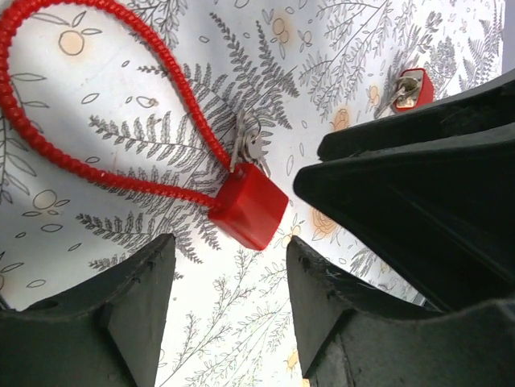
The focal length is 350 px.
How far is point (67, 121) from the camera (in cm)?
12.4
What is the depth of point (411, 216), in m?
0.120
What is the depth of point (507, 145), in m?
0.093
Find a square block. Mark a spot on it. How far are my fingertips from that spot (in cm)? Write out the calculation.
Where the fingertips would meet: pixel (228, 241), depth: about 14.9 cm
Square block: pixel (247, 217), depth: about 16.6 cm
Ahead = object depth - fingertip depth = 16.6 - 14.9 = 1.7 cm
Right of the fingertips: about 0.9 cm
Down from the fingertips: about -0.9 cm
Straight-line distance = sqrt(ahead^2 + right^2 + down^2) = sqrt(1.7^2 + 0.9^2 + (-0.9)^2) = 2.1 cm
